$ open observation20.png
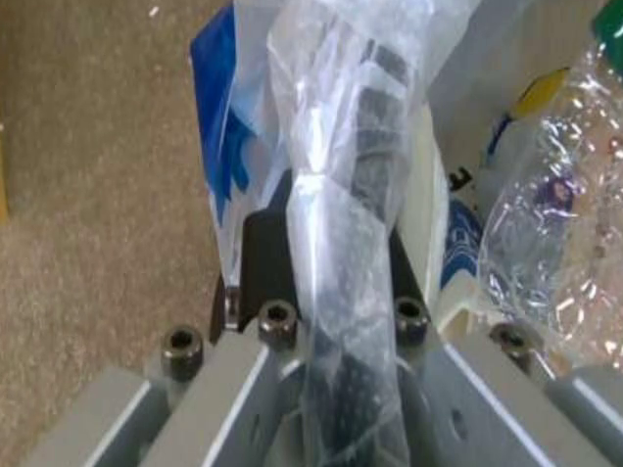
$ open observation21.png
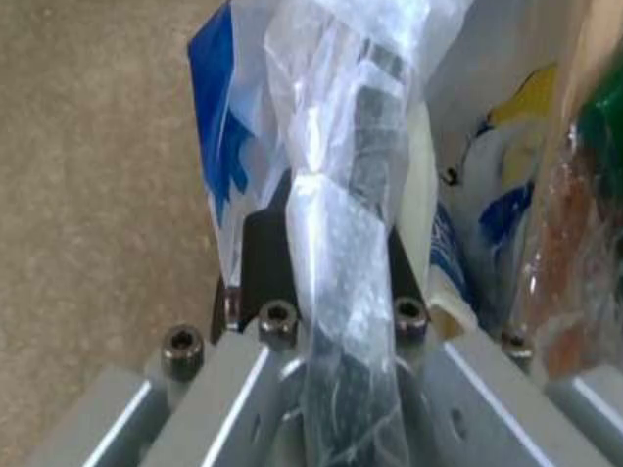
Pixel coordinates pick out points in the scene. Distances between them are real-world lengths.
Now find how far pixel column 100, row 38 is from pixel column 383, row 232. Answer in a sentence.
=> The distance from pixel column 383, row 232 to pixel column 100, row 38 is 41 cm.
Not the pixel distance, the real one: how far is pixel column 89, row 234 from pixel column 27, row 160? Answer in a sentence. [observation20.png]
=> From pixel column 89, row 234 to pixel column 27, row 160 it is 8 cm.
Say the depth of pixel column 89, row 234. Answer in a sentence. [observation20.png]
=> The depth of pixel column 89, row 234 is 40 cm.
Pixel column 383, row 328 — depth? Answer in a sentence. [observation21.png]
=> Along the camera's viewing axis, pixel column 383, row 328 is 10 cm out.
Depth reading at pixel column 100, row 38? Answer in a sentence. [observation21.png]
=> Pixel column 100, row 38 lies at roughly 43 cm from the camera.
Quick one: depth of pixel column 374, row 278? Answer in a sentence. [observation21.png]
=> The camera sees pixel column 374, row 278 at a depth of 11 cm.
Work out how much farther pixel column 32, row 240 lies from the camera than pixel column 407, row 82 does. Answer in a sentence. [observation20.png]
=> Along the optical axis, pixel column 32, row 240 is offset behind pixel column 407, row 82 by 26 cm.
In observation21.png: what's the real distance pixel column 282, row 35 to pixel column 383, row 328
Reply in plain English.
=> Straight-line distance, pixel column 282, row 35 to pixel column 383, row 328: 6 cm.
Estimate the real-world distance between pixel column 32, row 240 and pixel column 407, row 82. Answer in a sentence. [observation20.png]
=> Taking depth into account, pixel column 32, row 240 and pixel column 407, row 82 are 37 cm apart.
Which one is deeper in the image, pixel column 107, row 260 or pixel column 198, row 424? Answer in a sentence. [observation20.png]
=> Of pixel column 198, row 424 and pixel column 107, row 260, the camera is farther from pixel column 107, row 260.
